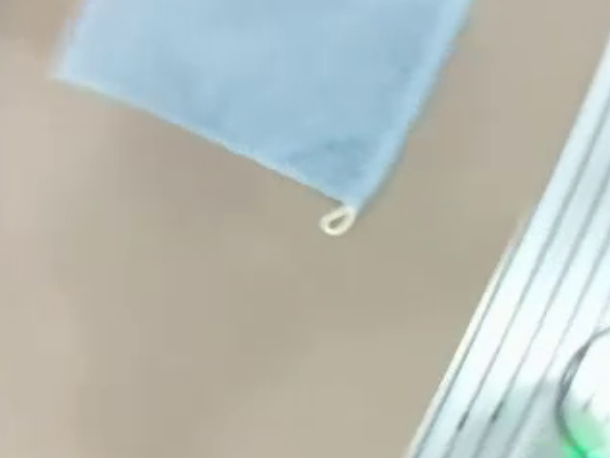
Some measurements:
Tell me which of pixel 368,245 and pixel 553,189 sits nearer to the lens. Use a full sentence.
Of pixel 368,245 and pixel 553,189, the shallower in depth is pixel 368,245.
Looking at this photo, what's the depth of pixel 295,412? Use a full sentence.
Along the camera's viewing axis, pixel 295,412 is 620 mm out.
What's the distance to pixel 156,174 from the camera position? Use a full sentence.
The depth of pixel 156,174 is 653 mm.
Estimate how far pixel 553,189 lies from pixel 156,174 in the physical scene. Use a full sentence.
The straight-line distance between pixel 156,174 and pixel 553,189 is 418 mm.
